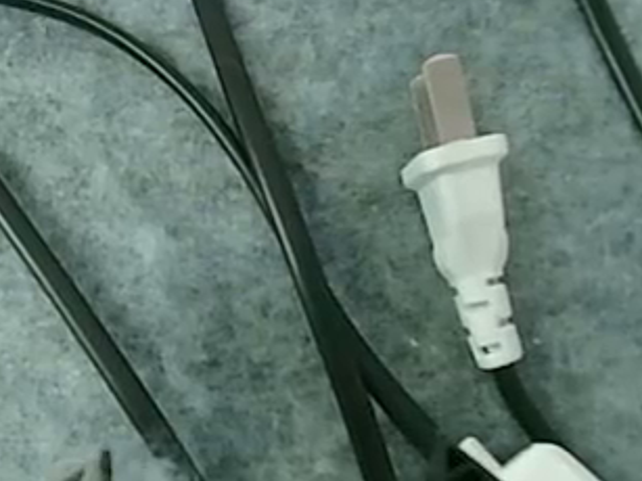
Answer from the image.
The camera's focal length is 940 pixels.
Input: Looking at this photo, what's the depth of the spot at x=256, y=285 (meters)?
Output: roughly 0.183 metres
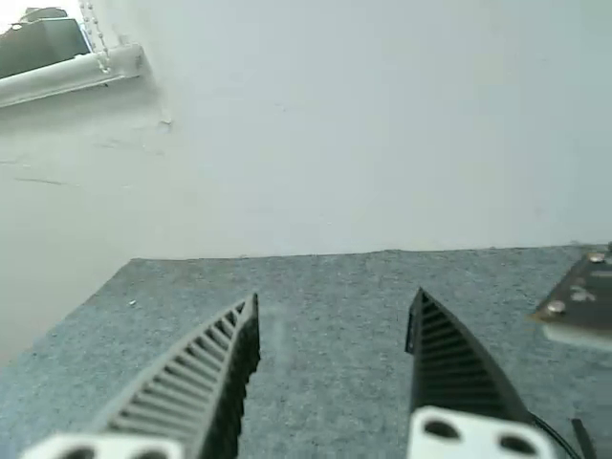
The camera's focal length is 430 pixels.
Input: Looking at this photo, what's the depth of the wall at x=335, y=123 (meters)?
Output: roughly 0.445 metres
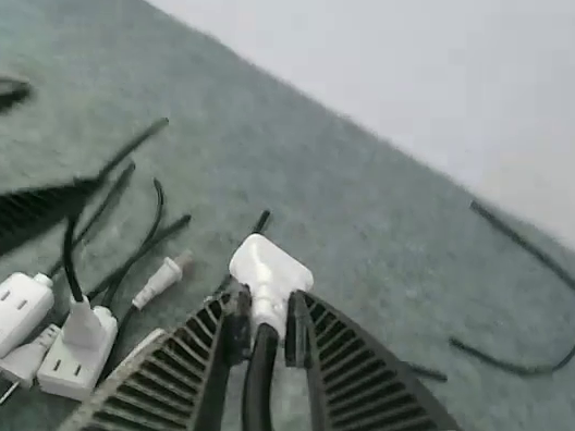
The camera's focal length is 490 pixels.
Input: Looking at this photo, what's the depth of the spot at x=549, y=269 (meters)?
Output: roughly 0.438 metres
